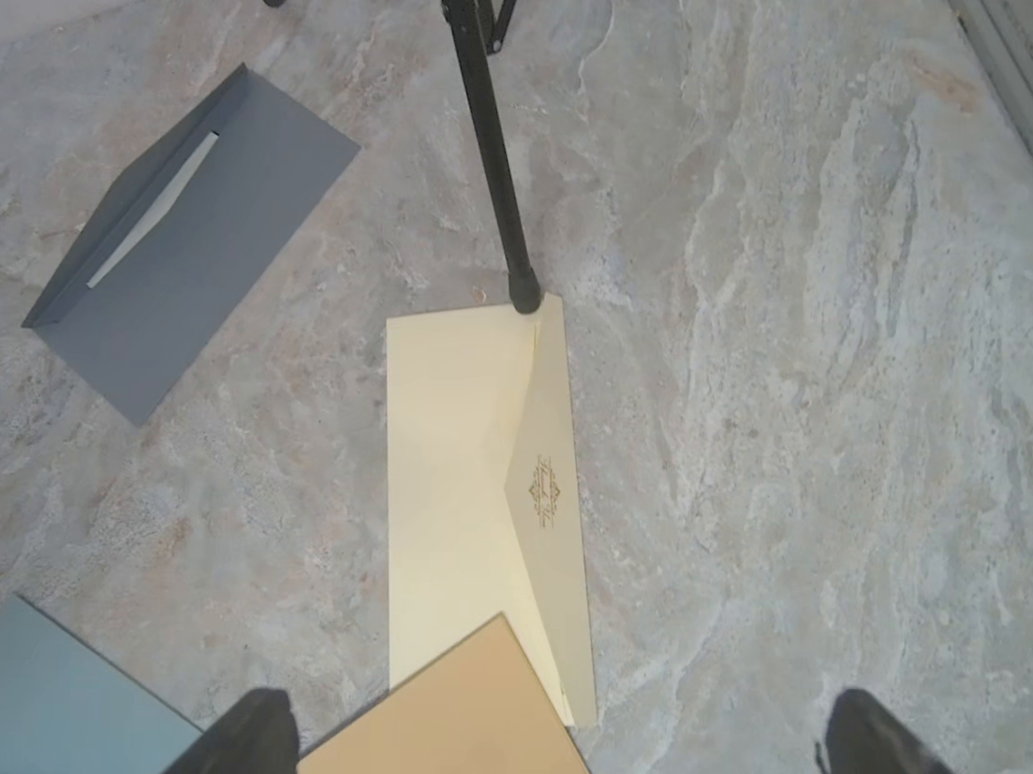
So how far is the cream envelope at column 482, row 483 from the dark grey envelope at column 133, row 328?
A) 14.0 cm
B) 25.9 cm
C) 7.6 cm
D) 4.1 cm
B)
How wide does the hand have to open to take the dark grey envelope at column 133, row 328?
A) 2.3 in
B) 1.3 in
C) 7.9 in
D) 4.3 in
D)
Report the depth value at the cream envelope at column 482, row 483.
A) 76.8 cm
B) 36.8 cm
B)
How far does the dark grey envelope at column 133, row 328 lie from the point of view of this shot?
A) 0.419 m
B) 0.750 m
A)
